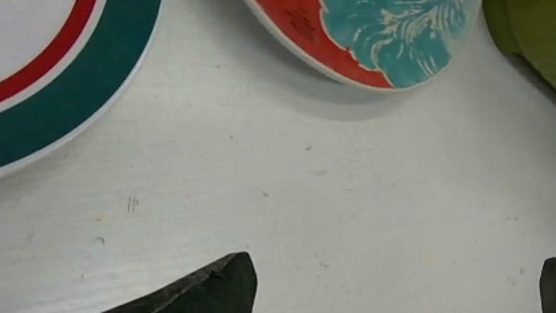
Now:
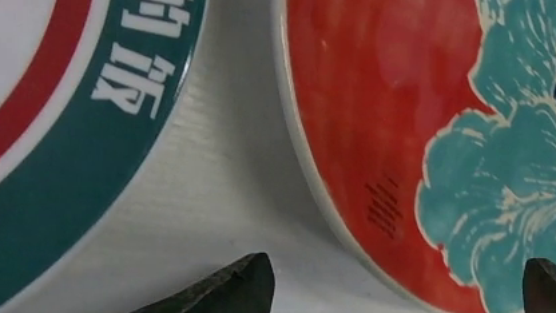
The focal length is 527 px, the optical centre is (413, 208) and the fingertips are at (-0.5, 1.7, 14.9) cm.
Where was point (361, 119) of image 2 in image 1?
out of view
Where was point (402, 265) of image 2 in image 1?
[324, 58]
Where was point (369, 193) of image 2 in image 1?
[290, 16]
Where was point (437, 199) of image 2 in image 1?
[336, 20]
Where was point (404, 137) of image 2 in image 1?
out of view
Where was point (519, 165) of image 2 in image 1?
out of view
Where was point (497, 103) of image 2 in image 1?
out of view
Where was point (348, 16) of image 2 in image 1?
out of view
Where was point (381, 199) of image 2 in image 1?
[299, 20]
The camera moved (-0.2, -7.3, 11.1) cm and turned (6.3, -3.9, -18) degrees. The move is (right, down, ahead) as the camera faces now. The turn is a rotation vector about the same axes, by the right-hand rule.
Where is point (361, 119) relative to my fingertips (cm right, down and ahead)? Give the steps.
Same point in image 1: out of view, so can't triangulate
Estimated depth ~ 15.6 cm
Right of the camera = (x - centre x) * depth / focal length = (361 - 413) * 15.6 / 527 = -1.5 cm
Down from the camera = (y - centre y) * depth / focal length = (119 - 208) * 15.6 / 527 = -2.6 cm
Offset = (right, down, depth) - fingertips = (-1.5, -2.6, 15.6) - (-0.5, 1.7, 14.9) = (-1.0, -4.3, 0.7) cm
If I closed now, would that point be between the fingertips? no
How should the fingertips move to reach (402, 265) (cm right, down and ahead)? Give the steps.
Same point in image 1: (324, 58)
Lens distortion: small
Without the rotation = (324, 58) rotated by (-6.3, 3.9, 18) degrees = (402, 105)
Shift in y = 105 - 265 = -160 px
Pixels from centre = 105 - 208 = -103 px
Depth = (focal length * move down - pixels from centre * move ahead) / shift = (527 * (-7.3) - (-103) * 11.1) / (-160) = (-3847.1 - (-1143.3)) / (-160) = -2703.8 / (-160) = 16.9 cm
Right of the camera = (x - centre x) * depth / focal length = (402 - 413) * 16.9 / 527 = -0.4 cm
Down from the camera = (y - centre y) * depth / focal length = (265 - 208) * 16.9 / 527 = 1.8 cm
Offset = (right, down, depth) - fingertips = (-0.4, 1.8, 16.9) - (-0.5, 1.7, 14.9) = (0.1, 0.1, 2.0) cm
If I closed now, would that point be between the fingertips? maybe
